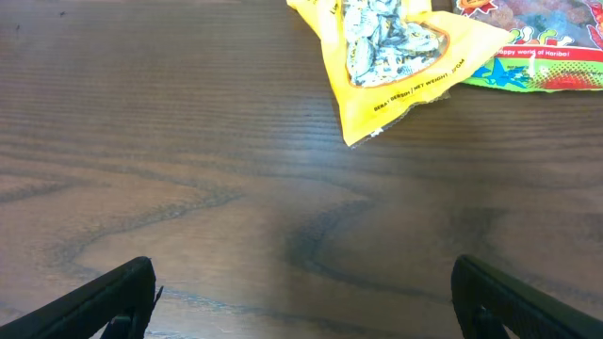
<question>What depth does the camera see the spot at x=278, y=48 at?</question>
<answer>It's 9.5 inches away.</answer>
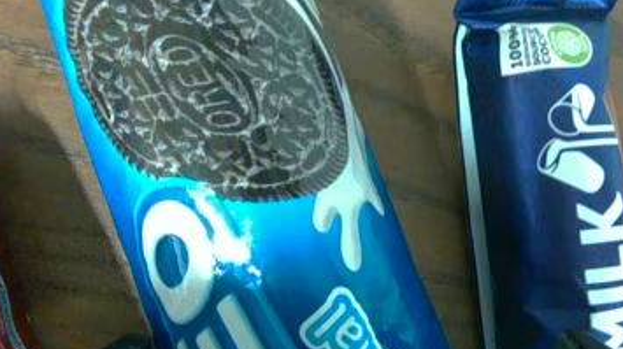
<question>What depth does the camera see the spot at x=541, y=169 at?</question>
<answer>It's 4.2 inches away.</answer>
